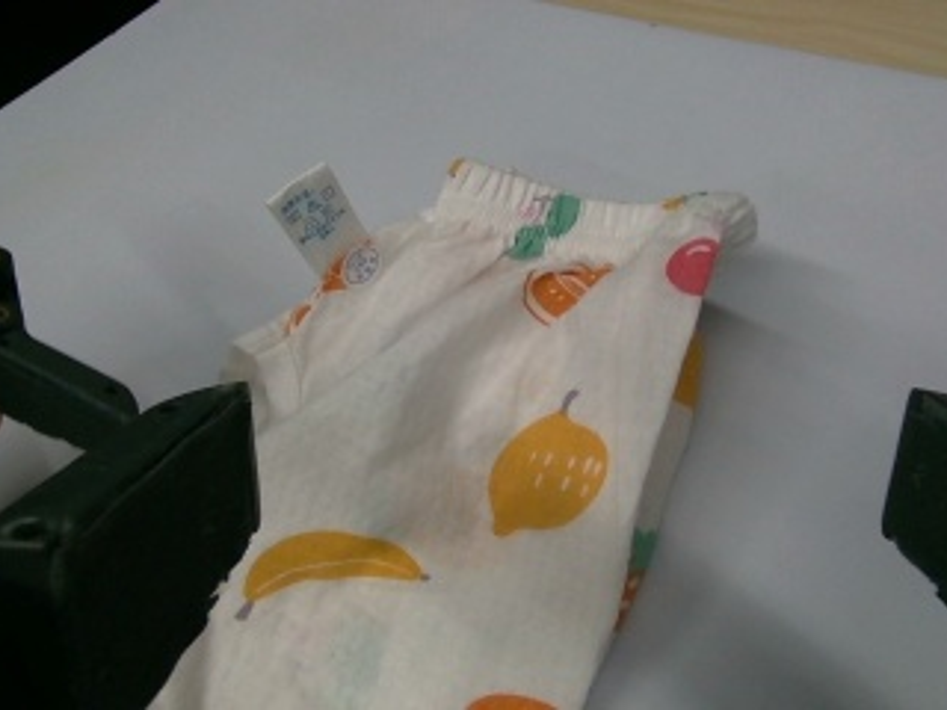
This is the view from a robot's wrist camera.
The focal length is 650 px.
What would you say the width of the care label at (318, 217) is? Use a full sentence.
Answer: The true width of the care label at (318, 217) is 2.0 cm.
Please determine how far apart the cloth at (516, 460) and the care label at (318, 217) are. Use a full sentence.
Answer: A string stretched from the cloth at (516, 460) to the care label at (318, 217) would measure 9.1 cm.
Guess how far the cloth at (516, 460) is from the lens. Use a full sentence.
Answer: The depth of the cloth at (516, 460) is 16.1 cm.
